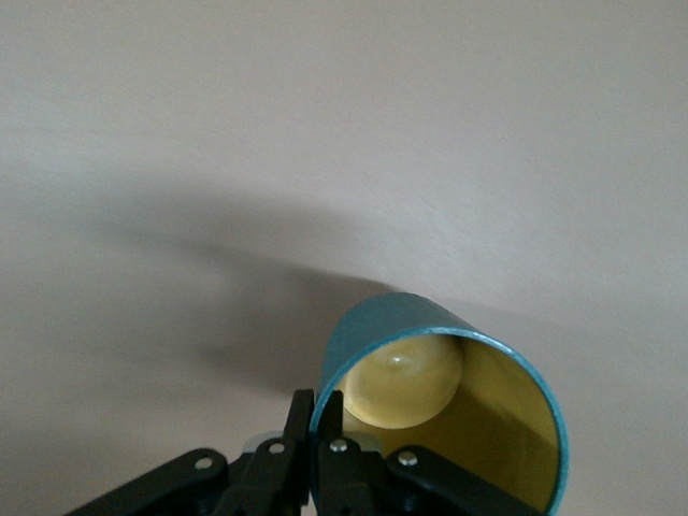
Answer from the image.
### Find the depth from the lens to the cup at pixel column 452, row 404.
About 0.216 m from the camera.

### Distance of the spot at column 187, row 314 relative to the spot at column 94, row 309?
0.059 m or so.

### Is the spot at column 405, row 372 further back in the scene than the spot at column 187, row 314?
no

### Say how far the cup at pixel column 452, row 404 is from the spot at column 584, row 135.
~0.182 m

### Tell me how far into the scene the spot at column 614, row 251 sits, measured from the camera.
I'd estimate 0.261 m.

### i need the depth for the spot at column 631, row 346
It's 0.267 m away.

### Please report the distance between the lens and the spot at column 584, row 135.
About 0.255 m from the camera.

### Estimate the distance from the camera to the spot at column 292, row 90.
It's about 0.251 m away.

